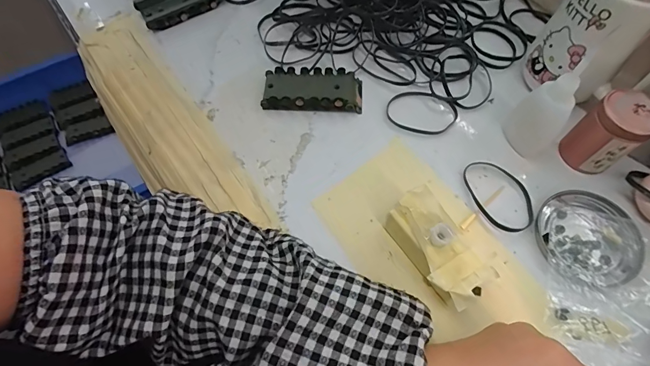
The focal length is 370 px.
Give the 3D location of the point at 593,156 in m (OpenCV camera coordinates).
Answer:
(0.227, -0.022, 0.315)

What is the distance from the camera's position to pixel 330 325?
21.0 centimetres

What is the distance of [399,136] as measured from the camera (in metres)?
0.352

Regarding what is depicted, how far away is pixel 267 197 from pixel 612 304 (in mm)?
274

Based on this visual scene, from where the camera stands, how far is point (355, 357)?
20.6 cm

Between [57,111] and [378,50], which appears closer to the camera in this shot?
[378,50]

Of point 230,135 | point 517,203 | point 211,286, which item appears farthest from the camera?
point 230,135

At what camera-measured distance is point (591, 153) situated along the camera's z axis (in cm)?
31.6

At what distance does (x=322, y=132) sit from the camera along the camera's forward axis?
0.357m

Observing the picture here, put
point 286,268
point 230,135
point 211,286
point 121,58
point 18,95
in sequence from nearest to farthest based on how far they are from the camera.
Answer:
point 211,286, point 286,268, point 230,135, point 121,58, point 18,95

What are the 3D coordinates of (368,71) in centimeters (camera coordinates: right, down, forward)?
(4.6, -11.6, 38.9)

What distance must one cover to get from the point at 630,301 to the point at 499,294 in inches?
3.57

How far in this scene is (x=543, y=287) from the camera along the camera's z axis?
11.04 inches

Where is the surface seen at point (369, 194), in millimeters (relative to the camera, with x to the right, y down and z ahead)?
(38, 10, 324)

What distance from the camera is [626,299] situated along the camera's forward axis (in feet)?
0.897

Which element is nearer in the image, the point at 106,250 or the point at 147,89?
the point at 106,250

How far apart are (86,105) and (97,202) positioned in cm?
61.3

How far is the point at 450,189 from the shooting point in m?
0.326

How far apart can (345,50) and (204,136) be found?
0.570 feet

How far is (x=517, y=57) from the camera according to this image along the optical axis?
1.295 feet

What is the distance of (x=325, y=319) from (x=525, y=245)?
187 mm

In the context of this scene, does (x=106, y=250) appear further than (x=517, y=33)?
No

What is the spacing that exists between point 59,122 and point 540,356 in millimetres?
831
